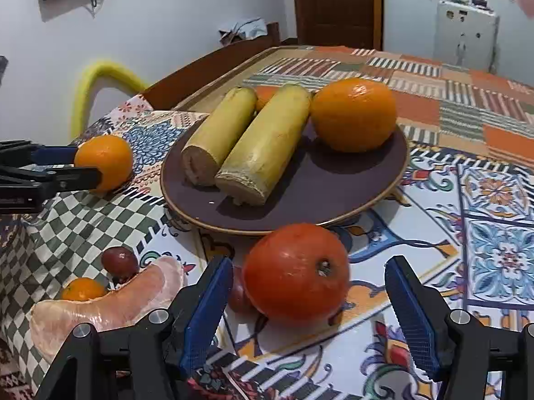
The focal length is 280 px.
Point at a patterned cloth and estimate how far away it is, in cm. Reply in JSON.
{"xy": [478, 113], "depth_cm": 67.9}
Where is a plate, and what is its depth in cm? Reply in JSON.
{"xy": [324, 187], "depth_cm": 19.4}
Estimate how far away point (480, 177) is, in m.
0.205
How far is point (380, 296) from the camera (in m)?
0.140
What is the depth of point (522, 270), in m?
0.135
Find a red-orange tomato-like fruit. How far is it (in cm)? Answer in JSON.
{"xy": [296, 269], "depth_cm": 10.5}
